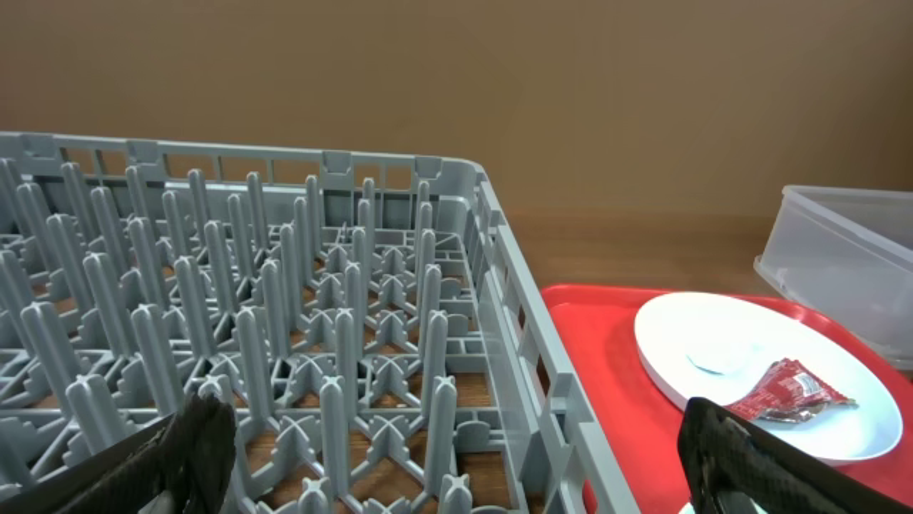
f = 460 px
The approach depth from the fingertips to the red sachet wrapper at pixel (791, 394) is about 0.188 metres.
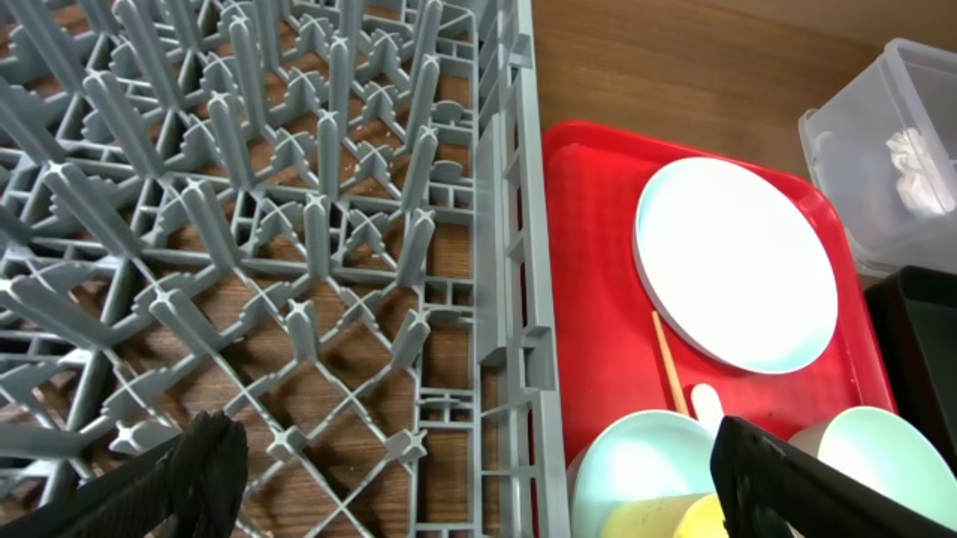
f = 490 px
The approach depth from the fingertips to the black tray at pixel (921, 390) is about 0.217 metres.
